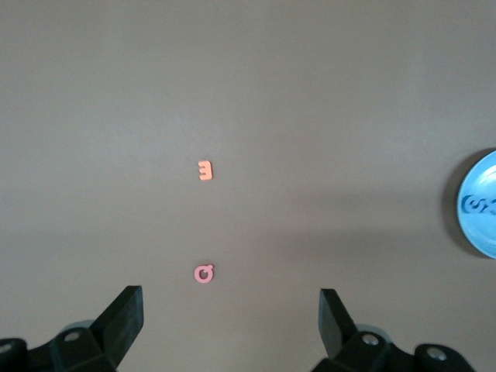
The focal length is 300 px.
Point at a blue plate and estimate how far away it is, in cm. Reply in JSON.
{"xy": [476, 203], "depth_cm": 51.5}
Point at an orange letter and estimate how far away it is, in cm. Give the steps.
Position in the image: (205, 166)
Endpoints: (205, 160), (206, 180)
Size in pixels = √((206 - 205)² + (180 - 160)²) = 20 px
Real size ≈ 3.4 cm
Depth = focal length · real size / size in pixels = 300 · 3.4 / 20 = 51.0 cm
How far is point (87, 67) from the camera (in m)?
0.52
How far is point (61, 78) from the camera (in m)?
0.52
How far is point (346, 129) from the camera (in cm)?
51.9
